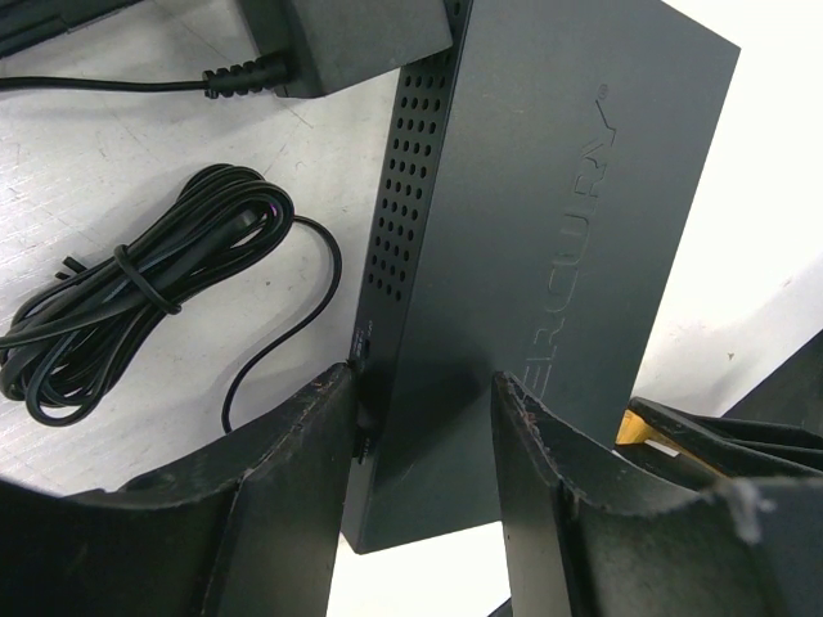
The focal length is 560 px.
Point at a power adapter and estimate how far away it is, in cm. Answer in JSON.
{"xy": [341, 39], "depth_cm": 10.3}
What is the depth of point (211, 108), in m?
0.12
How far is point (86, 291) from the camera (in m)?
0.11
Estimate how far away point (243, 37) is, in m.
0.12
